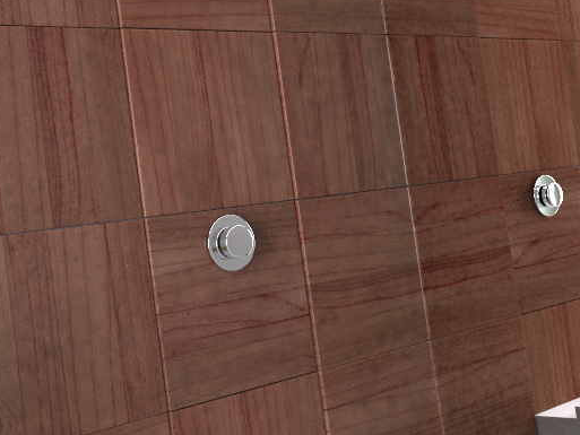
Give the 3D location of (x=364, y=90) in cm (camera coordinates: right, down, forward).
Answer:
(15, -25, 199)

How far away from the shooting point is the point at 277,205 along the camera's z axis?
1843mm

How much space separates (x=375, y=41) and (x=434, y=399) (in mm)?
738

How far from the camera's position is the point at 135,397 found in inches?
64.6

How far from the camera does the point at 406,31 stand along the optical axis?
79.0 inches

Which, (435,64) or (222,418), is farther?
(435,64)

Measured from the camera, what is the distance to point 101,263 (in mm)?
1622

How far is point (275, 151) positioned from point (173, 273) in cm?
31

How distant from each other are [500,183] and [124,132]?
0.70 meters

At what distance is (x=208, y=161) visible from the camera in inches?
69.2

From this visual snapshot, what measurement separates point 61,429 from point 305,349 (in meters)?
0.48

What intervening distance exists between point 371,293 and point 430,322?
17cm

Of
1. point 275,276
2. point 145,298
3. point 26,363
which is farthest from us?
point 275,276

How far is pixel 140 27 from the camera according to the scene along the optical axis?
1.70 metres

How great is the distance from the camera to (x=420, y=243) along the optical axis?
2.04 metres

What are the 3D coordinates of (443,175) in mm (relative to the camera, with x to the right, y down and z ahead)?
(304, -83, 1968)

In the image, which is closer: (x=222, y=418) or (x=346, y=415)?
(x=222, y=418)

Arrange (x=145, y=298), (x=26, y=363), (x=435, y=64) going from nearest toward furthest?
(x=26, y=363) → (x=145, y=298) → (x=435, y=64)

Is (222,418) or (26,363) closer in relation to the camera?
(26,363)

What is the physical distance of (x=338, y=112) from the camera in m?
1.95

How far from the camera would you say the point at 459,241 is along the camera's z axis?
1954 millimetres

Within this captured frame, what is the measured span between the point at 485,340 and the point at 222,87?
70cm

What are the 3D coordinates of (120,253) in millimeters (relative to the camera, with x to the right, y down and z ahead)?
(-271, 57, 1645)
